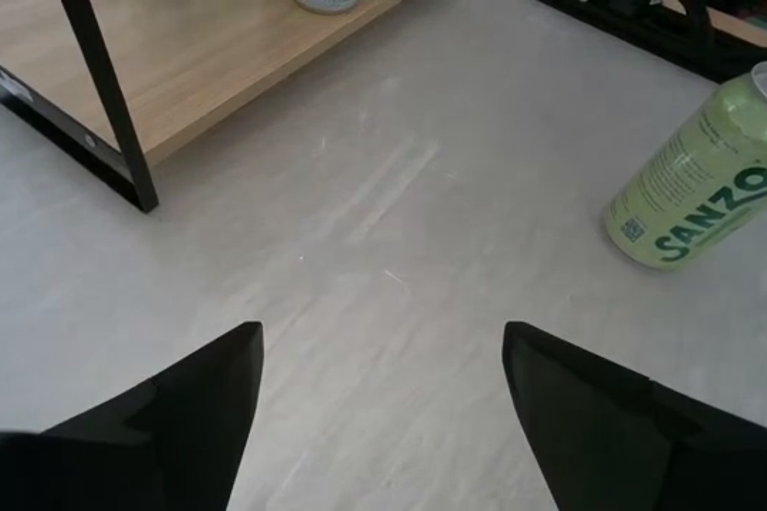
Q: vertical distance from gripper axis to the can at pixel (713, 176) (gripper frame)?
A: 1.4 centimetres up
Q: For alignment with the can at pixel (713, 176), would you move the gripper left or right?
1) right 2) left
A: 1
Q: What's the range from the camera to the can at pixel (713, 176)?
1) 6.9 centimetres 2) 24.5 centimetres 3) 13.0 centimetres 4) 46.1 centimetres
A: 2
